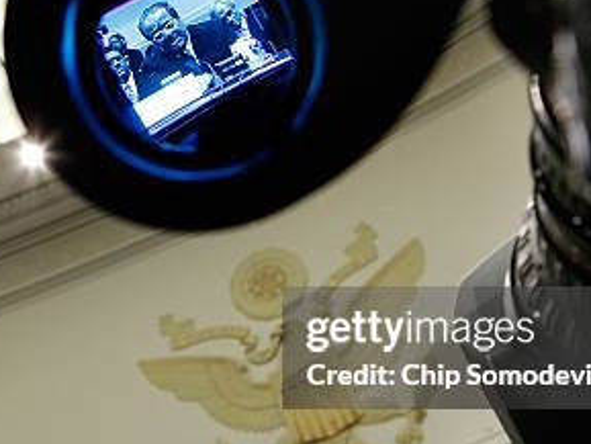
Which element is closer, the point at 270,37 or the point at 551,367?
the point at 270,37

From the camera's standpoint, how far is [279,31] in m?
1.13

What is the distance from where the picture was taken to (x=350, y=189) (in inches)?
303

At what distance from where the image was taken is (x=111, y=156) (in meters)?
1.11

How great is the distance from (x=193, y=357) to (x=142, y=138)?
6.54m

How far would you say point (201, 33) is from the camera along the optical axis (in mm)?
1232

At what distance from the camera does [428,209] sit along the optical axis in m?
7.56

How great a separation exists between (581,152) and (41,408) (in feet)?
23.4

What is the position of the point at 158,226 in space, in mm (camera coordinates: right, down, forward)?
(-120, 4, 1135)

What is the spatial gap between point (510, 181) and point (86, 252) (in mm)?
2638

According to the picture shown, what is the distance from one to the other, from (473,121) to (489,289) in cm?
563

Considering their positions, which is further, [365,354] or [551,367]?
[365,354]

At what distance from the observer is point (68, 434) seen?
757cm

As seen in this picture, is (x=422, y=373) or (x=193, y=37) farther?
(x=422, y=373)

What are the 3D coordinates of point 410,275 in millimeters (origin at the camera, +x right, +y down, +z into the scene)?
(639, 298, 7412)

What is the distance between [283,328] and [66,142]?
642cm

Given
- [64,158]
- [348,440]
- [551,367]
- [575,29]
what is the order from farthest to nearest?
1. [348,440]
2. [551,367]
3. [64,158]
4. [575,29]

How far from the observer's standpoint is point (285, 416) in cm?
730

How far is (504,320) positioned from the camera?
1.92m

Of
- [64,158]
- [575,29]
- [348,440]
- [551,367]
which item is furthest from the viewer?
[348,440]

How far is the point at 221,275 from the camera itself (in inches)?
305

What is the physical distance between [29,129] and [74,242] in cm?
717

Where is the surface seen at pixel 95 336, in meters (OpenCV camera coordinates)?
(-1.22, 0.70, 7.86)
